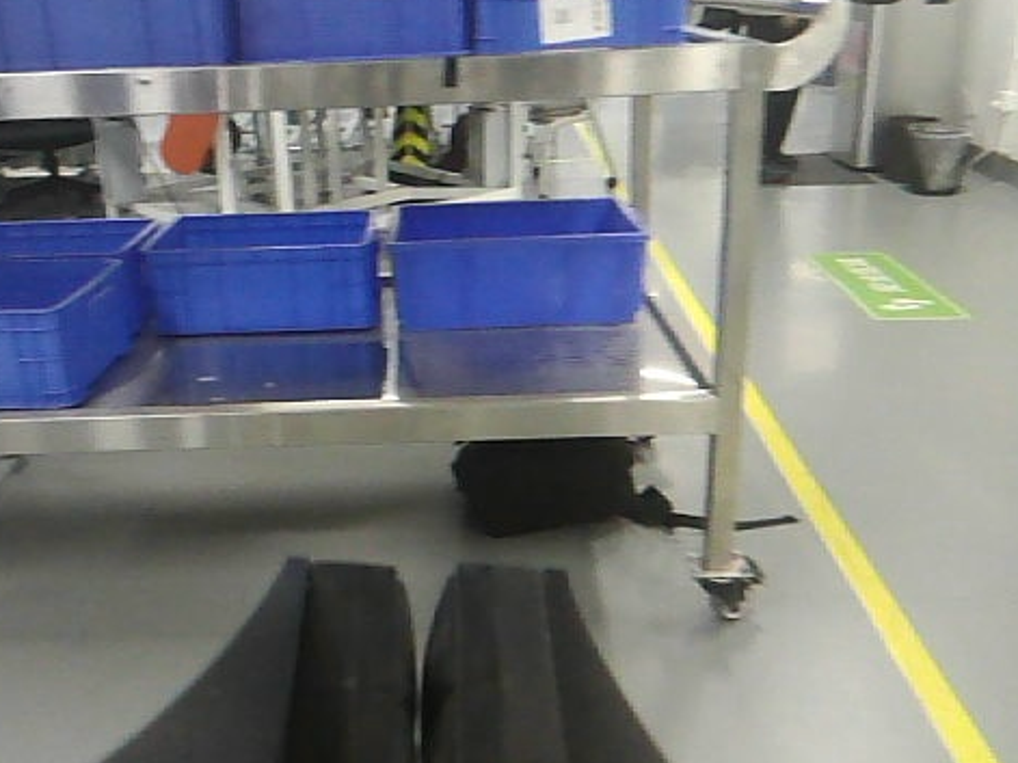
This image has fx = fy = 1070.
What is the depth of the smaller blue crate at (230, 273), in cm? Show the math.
Real size ≈ 42.2 cm
Edges: (146, 276), (377, 269)
Size in the image = √((377 - 146)² + (276 - 269)²) = 231 px
Depth = focal length × real size / size in the image = 1070 × 42.2 / 231 = 195.5 cm
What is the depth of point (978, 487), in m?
2.12
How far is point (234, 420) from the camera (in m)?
1.60
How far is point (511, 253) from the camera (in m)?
1.90
